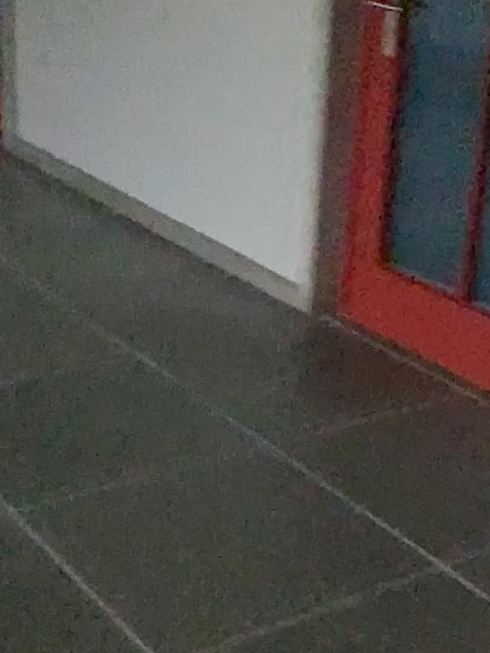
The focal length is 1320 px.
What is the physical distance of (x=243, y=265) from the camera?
4.51 metres

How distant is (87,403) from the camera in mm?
3498

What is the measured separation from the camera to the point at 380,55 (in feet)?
12.7

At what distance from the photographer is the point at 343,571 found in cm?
278

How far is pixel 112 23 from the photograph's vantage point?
5000 millimetres

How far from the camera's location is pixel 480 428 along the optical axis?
3.44 meters

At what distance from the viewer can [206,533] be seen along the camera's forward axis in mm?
2898

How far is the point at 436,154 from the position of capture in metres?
3.74

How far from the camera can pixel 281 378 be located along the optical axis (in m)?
3.71
